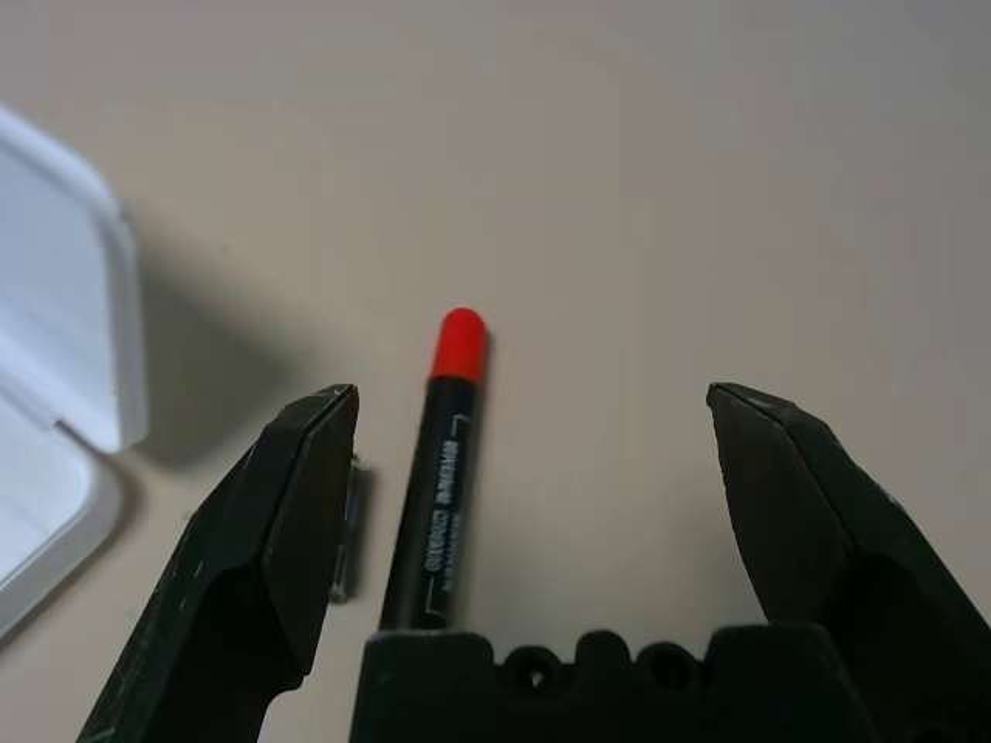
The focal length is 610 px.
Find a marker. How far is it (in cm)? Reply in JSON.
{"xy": [425, 558], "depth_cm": 17.4}
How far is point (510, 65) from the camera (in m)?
0.334
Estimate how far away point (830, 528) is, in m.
0.080
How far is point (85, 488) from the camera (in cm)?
18.9
